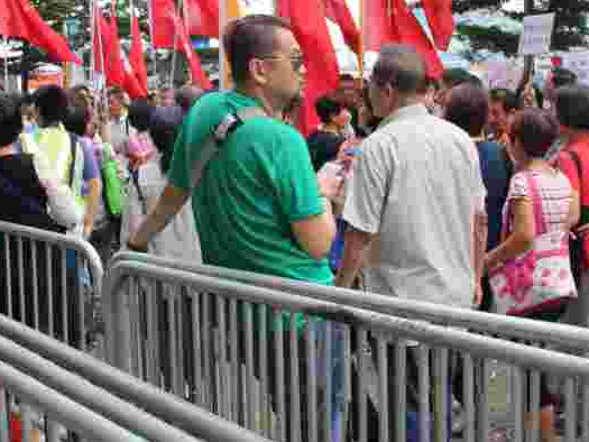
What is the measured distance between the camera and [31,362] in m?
2.32

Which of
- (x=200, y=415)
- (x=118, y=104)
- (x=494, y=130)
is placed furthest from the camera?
(x=118, y=104)

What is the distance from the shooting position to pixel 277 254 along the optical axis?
354 centimetres

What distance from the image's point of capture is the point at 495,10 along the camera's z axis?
22880mm

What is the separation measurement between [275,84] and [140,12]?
3545 centimetres

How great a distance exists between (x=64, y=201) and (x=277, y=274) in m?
1.87

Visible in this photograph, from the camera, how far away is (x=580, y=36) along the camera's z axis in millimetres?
23223

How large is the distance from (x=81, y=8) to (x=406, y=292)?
33953mm

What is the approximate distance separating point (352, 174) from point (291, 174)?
1.61 feet

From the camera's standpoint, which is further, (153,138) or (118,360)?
(153,138)

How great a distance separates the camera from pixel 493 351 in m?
2.49

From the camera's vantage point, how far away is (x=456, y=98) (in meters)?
5.07

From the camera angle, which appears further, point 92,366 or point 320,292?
point 320,292

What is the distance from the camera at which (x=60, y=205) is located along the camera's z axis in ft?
16.5

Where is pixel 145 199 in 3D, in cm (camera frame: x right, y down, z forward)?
(-88, -13, 595)

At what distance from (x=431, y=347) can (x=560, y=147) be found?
10.6 feet

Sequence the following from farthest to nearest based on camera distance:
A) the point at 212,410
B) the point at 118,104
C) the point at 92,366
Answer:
the point at 118,104
the point at 212,410
the point at 92,366

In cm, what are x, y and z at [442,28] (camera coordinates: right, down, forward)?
(159, -206, 1080)

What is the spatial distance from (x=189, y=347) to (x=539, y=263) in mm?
1988

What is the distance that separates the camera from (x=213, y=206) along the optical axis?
3.64 m

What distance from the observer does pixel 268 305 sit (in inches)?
125

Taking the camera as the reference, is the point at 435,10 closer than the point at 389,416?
No

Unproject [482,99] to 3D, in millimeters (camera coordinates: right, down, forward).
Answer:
(943, -611, 5074)
